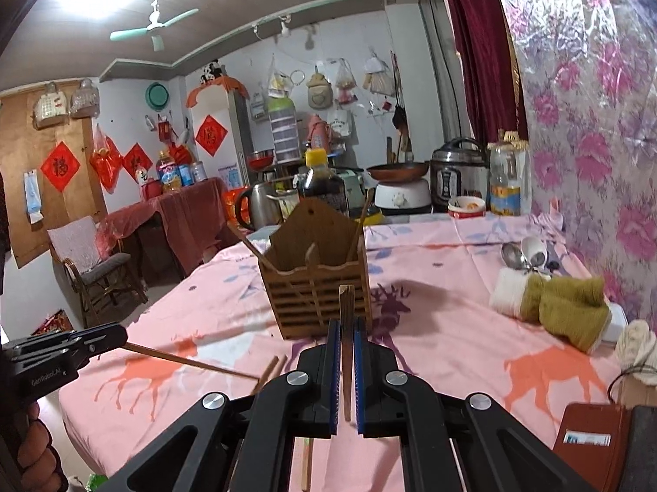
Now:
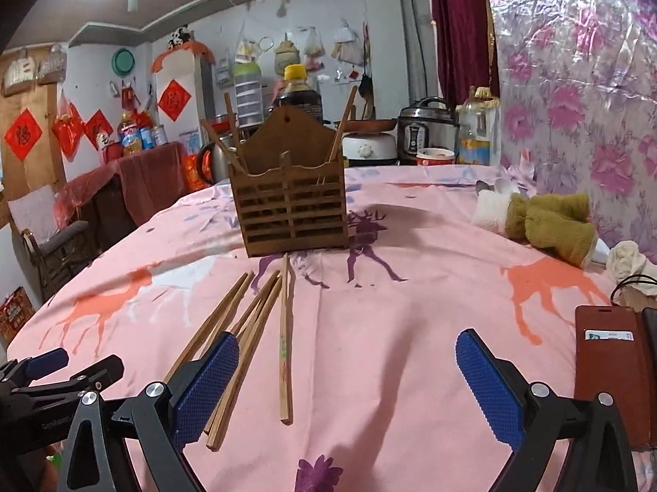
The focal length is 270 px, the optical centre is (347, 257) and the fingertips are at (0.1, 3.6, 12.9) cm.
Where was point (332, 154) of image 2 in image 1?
[354, 252]
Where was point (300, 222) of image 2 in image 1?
[327, 313]
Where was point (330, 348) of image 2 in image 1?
[344, 438]
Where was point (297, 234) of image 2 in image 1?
[325, 322]
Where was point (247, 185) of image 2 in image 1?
[277, 281]
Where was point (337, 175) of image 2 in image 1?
[358, 274]
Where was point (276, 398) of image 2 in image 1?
[299, 470]
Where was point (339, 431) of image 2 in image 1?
out of view
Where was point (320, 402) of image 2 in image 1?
[330, 480]
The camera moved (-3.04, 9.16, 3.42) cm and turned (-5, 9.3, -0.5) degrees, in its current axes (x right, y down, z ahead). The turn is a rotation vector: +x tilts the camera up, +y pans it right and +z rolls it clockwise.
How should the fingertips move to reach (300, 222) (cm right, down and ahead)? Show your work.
Match in image 1: (327, 313)
Lens distortion: small
With the camera's turn undone = (327, 313) rotated by (5, -9.3, 0.5) degrees = (282, 289)
Disparity in y = 289 - 222 = 67 px
Pixels from centre = 289 - 257 = 32 px
Depth = (focal length * move down - pixels from centre * move ahead) / disparity = (270 * 9.16 - 32 * 3.42) / 67 = (2473.2 - 109.44) / 67 = 2363.76 / 67 = 35.3 cm
Right of the camera: about -6.3 cm
Down from the camera: about -4.5 cm
From the fingertips = (right, down, depth) - fingertips = (-6.3, -4.5, 35.3) - (0.1, 3.6, 12.9) = (-6.4, -8.1, 22.4) cm
Between the fingers? no
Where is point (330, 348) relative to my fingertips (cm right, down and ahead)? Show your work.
Match in image 1: (344, 438)
Lens distortion: too large to triangulate
Estimated depth: about 20.7 cm
Right of the camera: about -1.4 cm
Down from the camera: about 7.3 cm
From the fingertips = (right, down, depth) - fingertips = (-1.4, 7.3, 20.7) - (0.1, 3.6, 12.9) = (-1.5, 3.7, 7.8) cm
Between the fingers? no
